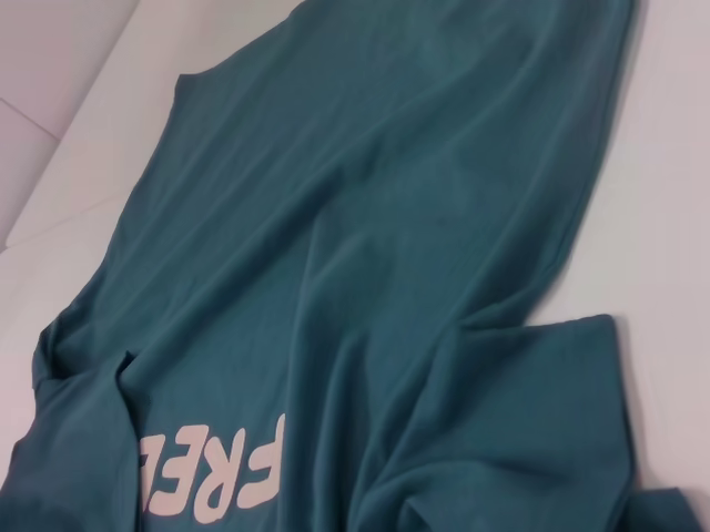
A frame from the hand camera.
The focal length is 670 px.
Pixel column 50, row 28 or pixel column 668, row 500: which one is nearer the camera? pixel column 668, row 500
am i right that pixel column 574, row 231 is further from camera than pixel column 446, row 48 no
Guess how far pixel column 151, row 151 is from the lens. roughly 74.0cm
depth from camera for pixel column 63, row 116 roughly 105.5cm
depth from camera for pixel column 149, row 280 roughly 55.1cm
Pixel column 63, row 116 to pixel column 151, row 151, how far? roughly 40.6cm
